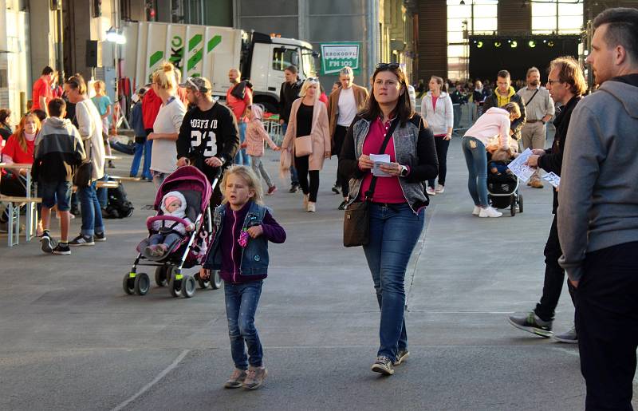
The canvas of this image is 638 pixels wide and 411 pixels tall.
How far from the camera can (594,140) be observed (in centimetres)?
370

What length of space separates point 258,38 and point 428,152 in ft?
87.9

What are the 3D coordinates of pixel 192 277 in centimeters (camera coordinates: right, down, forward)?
(-105, 59, 853)

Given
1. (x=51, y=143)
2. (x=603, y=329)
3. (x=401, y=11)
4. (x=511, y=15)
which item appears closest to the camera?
(x=603, y=329)

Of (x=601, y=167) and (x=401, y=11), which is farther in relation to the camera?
(x=401, y=11)

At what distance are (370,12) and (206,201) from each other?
1191 inches

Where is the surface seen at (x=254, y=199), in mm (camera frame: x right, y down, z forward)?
(-375, -33, 6016)

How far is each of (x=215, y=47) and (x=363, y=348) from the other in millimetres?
26007

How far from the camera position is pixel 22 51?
26.0 m

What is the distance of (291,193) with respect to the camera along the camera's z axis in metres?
16.3

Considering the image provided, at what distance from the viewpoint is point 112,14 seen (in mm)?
32156

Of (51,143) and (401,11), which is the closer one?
(51,143)

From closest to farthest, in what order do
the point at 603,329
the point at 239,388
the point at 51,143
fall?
the point at 603,329
the point at 239,388
the point at 51,143

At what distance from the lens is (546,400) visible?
5406mm

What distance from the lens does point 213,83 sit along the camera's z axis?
31578 millimetres

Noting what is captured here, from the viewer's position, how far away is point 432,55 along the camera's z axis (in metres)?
70.6

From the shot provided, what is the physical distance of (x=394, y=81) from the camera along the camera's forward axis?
596 centimetres

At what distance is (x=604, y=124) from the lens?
369cm

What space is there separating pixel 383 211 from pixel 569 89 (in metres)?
1.51

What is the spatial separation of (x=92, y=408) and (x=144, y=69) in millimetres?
26572

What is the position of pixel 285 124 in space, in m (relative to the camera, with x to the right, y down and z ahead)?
(-0.64, -1.56, 19.80)

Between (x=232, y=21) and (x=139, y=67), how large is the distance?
9.04m

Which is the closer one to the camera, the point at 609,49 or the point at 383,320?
the point at 609,49
